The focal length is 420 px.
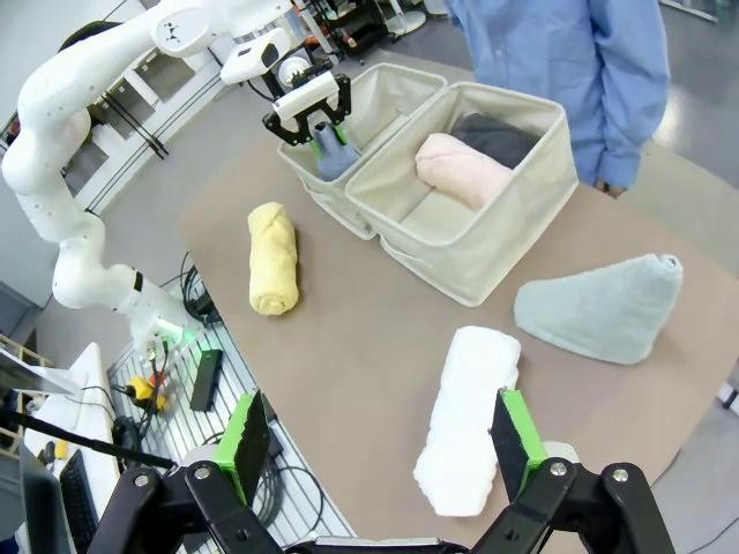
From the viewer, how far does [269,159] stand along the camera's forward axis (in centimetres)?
100.2

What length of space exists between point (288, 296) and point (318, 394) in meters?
0.17

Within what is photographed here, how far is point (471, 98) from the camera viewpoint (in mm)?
621

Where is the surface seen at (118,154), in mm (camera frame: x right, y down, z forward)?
(-2692, -1420, 3773)

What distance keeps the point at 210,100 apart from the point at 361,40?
2.07 meters

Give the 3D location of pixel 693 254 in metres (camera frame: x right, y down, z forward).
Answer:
(0.449, -0.045, 0.458)

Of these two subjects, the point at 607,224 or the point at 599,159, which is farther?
the point at 599,159

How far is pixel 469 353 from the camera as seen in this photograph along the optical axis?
471mm

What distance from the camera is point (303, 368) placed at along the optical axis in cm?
65.2

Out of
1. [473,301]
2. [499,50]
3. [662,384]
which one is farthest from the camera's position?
[499,50]

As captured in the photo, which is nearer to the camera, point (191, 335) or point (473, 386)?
point (473, 386)

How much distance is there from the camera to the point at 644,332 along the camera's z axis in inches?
14.64

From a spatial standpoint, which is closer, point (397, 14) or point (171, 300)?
point (171, 300)

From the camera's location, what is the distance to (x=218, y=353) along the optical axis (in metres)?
0.94

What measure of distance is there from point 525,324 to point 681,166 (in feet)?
5.27

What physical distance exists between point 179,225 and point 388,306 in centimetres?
70.8

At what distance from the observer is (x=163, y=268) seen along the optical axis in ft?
8.91

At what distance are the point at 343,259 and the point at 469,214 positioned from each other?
0.749ft

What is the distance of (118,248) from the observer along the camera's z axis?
3.26 m

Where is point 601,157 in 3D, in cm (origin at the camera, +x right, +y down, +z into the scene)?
(46.3, -25.9, 72.5)

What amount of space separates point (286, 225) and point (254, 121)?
2.89 metres

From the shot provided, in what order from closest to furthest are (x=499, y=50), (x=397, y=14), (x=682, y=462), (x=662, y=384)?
(x=662, y=384)
(x=499, y=50)
(x=682, y=462)
(x=397, y=14)

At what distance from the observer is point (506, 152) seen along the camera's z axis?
0.59 m
